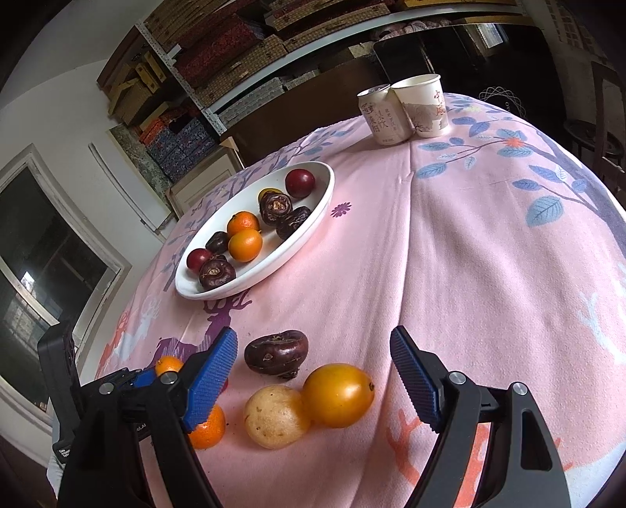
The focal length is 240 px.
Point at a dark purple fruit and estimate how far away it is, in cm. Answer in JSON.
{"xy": [276, 354], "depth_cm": 14.0}
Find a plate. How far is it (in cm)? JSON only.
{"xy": [325, 195], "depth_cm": 23.3}
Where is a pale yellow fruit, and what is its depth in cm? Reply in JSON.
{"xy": [276, 416], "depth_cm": 11.3}
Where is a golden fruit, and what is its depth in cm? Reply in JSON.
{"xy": [339, 395], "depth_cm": 10.7}
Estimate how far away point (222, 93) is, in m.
0.950
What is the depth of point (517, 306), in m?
0.103
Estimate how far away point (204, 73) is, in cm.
79.5
